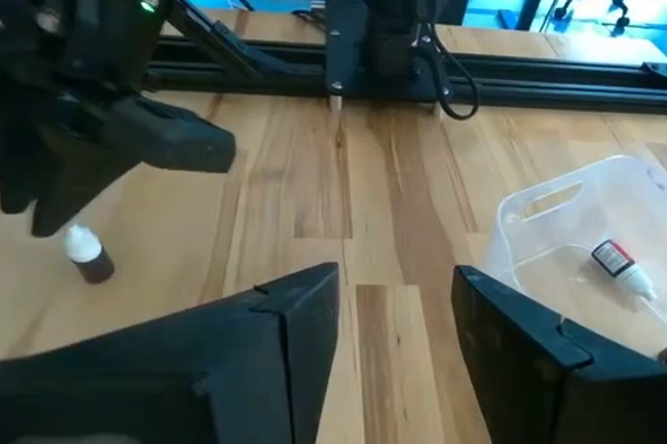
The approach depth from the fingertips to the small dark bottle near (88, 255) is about 135 mm.
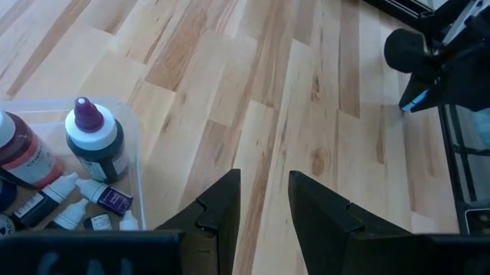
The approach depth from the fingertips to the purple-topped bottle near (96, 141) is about 49 mm.
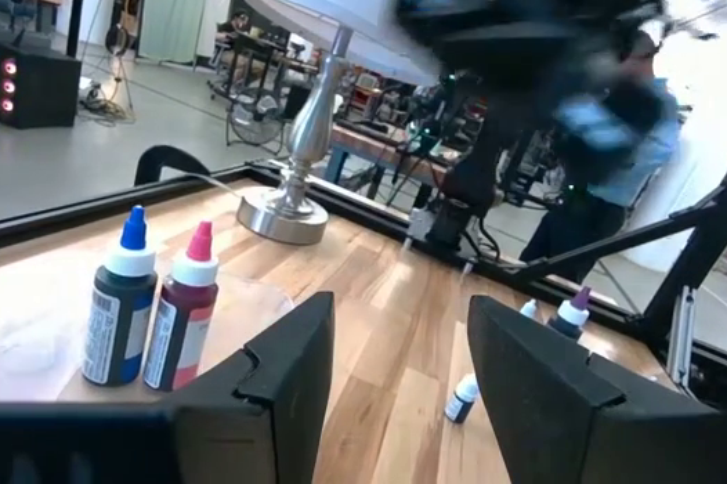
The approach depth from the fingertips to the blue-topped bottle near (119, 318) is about 135 mm.
